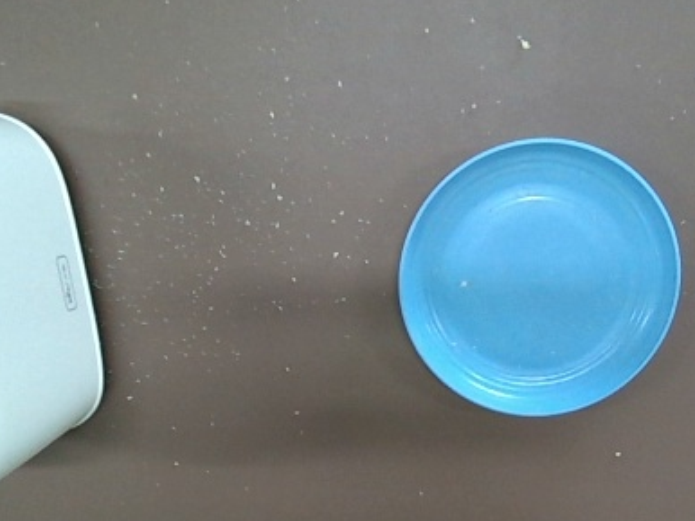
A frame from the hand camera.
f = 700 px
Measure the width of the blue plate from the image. ~19.7 cm.
